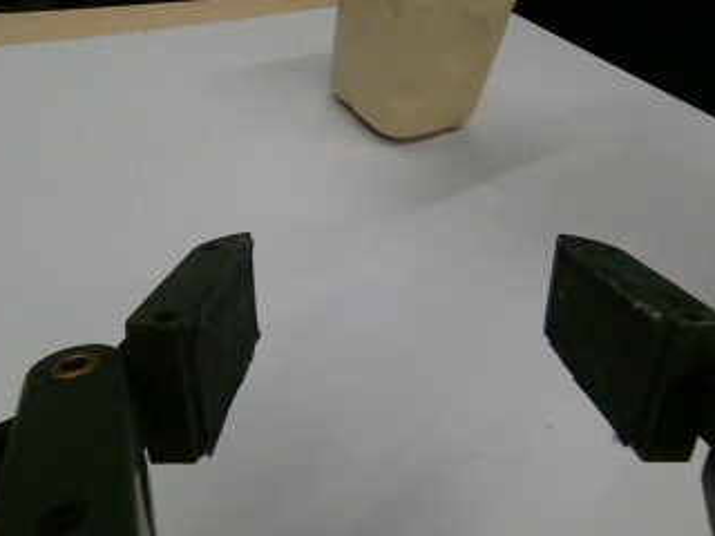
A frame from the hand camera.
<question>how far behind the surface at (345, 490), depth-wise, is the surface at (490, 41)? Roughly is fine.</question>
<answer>Depth difference is 0.12 m.</answer>
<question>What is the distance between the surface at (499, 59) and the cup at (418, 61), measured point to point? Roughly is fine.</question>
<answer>Approximately 0.22 m.</answer>
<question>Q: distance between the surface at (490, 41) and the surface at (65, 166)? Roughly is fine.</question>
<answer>approx 0.24 m</answer>
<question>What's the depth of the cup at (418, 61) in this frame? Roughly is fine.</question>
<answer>I'd estimate 0.26 m.</answer>
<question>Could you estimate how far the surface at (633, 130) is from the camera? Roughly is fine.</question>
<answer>About 0.38 m from the camera.</answer>
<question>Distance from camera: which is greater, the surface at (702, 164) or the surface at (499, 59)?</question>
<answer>The surface at (499, 59) is the farther one.</answer>
